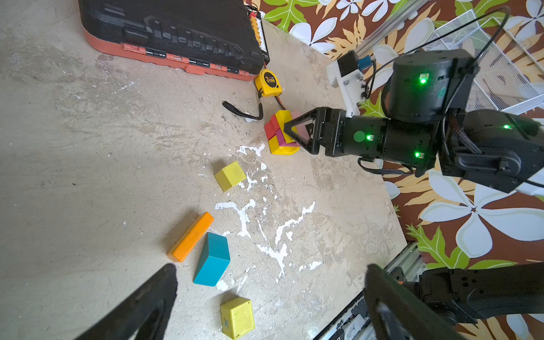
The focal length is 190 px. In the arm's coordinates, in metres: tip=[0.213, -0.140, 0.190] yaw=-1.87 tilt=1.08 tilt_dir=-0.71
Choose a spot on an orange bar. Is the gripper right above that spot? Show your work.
Orange bar: at (184, 246)
Spot straight below the gripper: (176, 276)
Gap right in the image: about -0.004 m
Gap up in the image: about 0.028 m
Image right, in the arm's axes = (cos(yaw), sin(yaw)) = (cos(-1.87), sin(-1.87)) = (-0.295, -0.956)
Image up, in the arm's axes = (-sin(yaw), cos(yaw)) = (0.956, -0.295)
Move = gap right * image right + gap up * image up = -0.004 * (-0.295, -0.956) + 0.028 * (0.956, -0.295) = (0.028, -0.004) m
Goal = tip + move = (0.213, -0.140) + (0.028, -0.004) = (0.241, -0.144) m
Length of the move = sqrt(0.028^2 + (-0.004)^2) = 0.028 m
Lined up (within 0.02 m)? 0.028 >= 0.02, so no
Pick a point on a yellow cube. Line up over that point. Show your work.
Yellow cube: at (237, 309)
Spot straight below the gripper: (176, 276)
Gap right in the image: about 0.068 m
Gap up in the image: about -0.034 m
Image right, in the arm's axes = (cos(yaw), sin(yaw)) = (cos(-1.87), sin(-1.87)) = (-0.295, -0.956)
Image up, in the arm's axes = (-sin(yaw), cos(yaw)) = (0.956, -0.295)
Move = gap right * image right + gap up * image up = 0.068 * (-0.295, -0.956) + (-0.034) * (0.956, -0.295) = (-0.053, -0.055) m
Goal = tip + move = (0.213, -0.140) + (-0.053, -0.055) = (0.160, -0.195) m
Length of the move = sqrt((-0.053)^2 + (-0.055)^2) = 0.076 m
Lined up before moving (within 0.02 m)? 0.076 >= 0.02, so no
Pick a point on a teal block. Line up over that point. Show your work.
Teal block: at (214, 261)
Spot straight below the gripper: (176, 276)
Gap right in the image: about 0.034 m
Gap up in the image: about 0.015 m
Image right, in the arm's axes = (cos(yaw), sin(yaw)) = (cos(-1.87), sin(-1.87)) = (-0.295, -0.956)
Image up, in the arm's axes = (-sin(yaw), cos(yaw)) = (0.956, -0.295)
Move = gap right * image right + gap up * image up = 0.034 * (-0.295, -0.956) + 0.015 * (0.956, -0.295) = (0.004, -0.037) m
Goal = tip + move = (0.213, -0.140) + (0.004, -0.037) = (0.217, -0.177) m
Length of the move = sqrt(0.004^2 + (-0.037)^2) = 0.037 m
Lined up before moving (within 0.02 m)? 0.037 >= 0.02, so no
